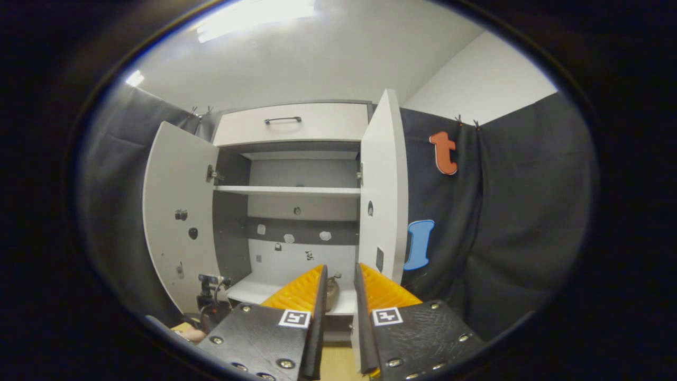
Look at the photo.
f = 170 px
Along the viewing direction, how far away is the handle at pixel <283, 120> in centimeters? Number only. 44.8
Between the higher shelf at pixel <289, 190> and the spot at <266, 81>, which is nearer the lens? higher shelf at pixel <289, 190>
Estimate the distance that separates the higher shelf at pixel <289, 190> and the handle at pixel <283, 120>. Measure in centimeters. Number only. 24.3
